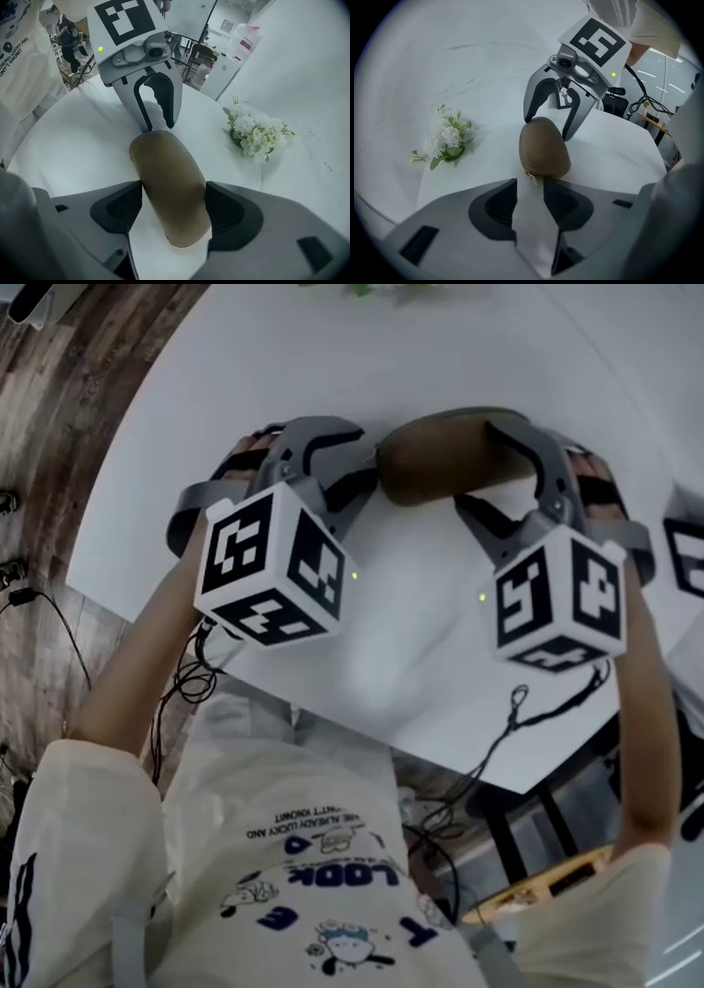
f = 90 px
Input: distance camera the case at pixel (167, 180)
In millimetres, please.
Output: 88 mm
Input: Give me the depth of the surface at (122, 185). In millimetres, please.
Output: 72 mm
Input: what is distance between the surface at (111, 79) and the case at pixel (167, 180)
In millimetres, please.
Output: 135 mm
Input: Camera-to-surface at (161, 59) range? In millimetres, please.
Output: 107 mm
